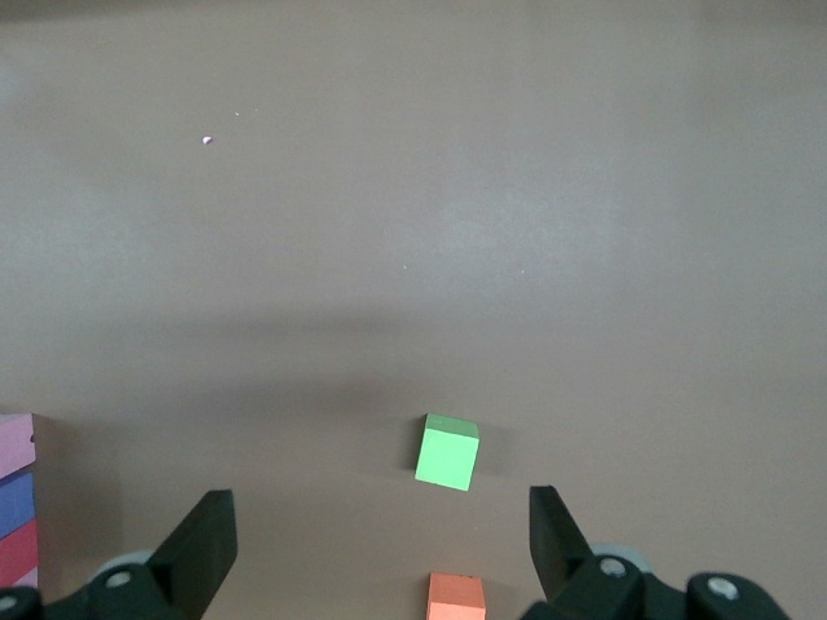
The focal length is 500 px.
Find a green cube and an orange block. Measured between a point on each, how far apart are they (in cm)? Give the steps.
Green cube: at (452, 439), depth: about 54.3 cm
Orange block: at (455, 594), depth: about 58.1 cm
Offset across the image: about 19.2 cm
Depth offset = 58.1 - 54.3 = 3.8 cm
Total distance = sqrt(offset across the image^2 + depth offset^2) = sqrt(19.2^2 + 3.8^2) = 19.6 cm
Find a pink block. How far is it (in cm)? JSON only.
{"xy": [16, 426], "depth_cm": 58.0}
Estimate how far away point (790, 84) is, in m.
0.556
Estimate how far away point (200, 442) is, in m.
0.603
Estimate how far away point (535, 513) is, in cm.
14.2
